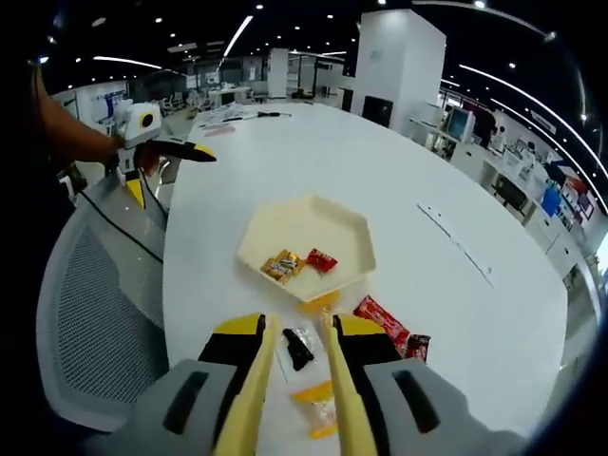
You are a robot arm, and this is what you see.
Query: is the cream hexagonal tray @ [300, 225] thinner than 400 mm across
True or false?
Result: True
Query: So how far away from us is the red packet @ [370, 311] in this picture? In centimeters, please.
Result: 23.8 cm
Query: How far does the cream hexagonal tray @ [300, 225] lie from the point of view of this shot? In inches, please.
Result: 14.4 in
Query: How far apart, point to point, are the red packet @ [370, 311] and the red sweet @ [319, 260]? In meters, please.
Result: 0.107 m
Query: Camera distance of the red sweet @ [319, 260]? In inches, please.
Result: 11.7 in
